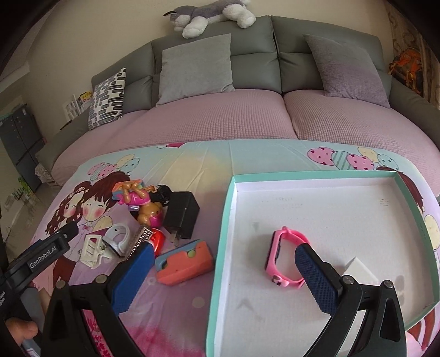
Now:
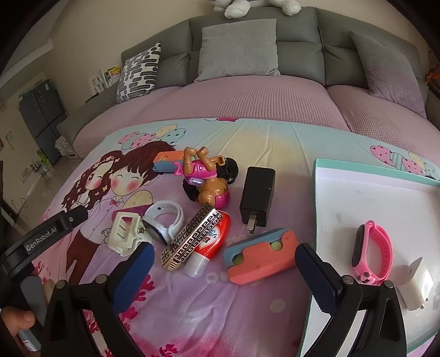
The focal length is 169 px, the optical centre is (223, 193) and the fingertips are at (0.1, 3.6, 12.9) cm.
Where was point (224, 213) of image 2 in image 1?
[157, 230]
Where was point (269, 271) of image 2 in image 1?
[186, 274]
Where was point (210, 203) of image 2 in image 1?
[145, 223]
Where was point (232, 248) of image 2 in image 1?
[160, 257]
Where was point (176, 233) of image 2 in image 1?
[125, 248]
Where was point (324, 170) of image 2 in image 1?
[244, 184]
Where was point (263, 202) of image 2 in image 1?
[179, 220]
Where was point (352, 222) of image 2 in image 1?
[270, 229]
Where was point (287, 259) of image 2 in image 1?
[198, 264]
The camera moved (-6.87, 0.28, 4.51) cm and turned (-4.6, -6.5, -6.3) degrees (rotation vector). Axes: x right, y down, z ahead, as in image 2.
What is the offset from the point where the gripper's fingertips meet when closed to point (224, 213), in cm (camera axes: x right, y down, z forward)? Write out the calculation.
Match in image 1: (157, 230)
Lens distortion: too large to triangulate
Depth ≈ 17.7 cm
Right of the camera = (x − centre x) × depth / focal length = (224 − 223) × 17.7 / 169 = 0.1 cm
Down from the camera = (y − centre y) × depth / focal length = (213 − 193) × 17.7 / 169 = 2.1 cm
From the fingertips = (right, down, depth) − fingertips = (0.1, 2.1, 17.7) − (0.1, 3.6, 12.9) = (0.0, -1.5, 4.8) cm
Is that point where the fingertips would close? no
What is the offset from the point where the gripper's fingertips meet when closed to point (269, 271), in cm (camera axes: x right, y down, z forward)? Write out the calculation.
Match in image 1: (186, 274)
Lens distortion: too large to triangulate
Depth ≈ 13.1 cm
Right of the camera ≈ 4.0 cm
Down from the camera ≈ 6.7 cm
From the fingertips = (right, down, depth) − fingertips = (4.0, 6.7, 13.1) − (0.1, 3.6, 12.9) = (3.9, 3.1, 0.2) cm
Is that point where the fingertips would close? no
